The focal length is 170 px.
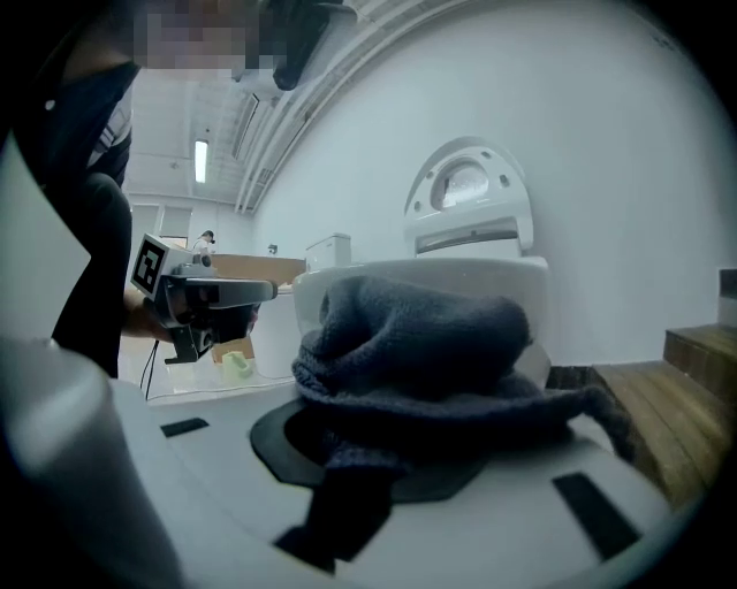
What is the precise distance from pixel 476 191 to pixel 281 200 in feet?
8.262

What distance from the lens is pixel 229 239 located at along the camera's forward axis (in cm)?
320.4

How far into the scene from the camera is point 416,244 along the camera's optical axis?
21.97 inches

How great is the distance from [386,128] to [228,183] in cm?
381.4

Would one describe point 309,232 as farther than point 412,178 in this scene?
Yes

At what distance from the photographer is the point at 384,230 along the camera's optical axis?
0.927 meters

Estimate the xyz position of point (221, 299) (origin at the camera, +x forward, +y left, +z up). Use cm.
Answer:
(15.3, 16.4, -1.2)

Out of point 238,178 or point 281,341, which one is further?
point 238,178

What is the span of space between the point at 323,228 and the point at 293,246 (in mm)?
648

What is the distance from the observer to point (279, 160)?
2.190 m

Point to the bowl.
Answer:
[461, 273]

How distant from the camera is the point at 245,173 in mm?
2253

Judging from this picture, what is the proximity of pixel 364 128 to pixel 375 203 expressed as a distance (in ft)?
2.365

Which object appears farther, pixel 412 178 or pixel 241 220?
pixel 241 220

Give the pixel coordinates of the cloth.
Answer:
[426, 345]

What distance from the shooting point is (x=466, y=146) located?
542 millimetres

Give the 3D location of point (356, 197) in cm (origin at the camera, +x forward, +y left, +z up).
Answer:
(108.4, 11.5, 61.3)

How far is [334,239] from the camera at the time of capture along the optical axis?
89.1 cm

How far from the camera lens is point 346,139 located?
3.897 feet
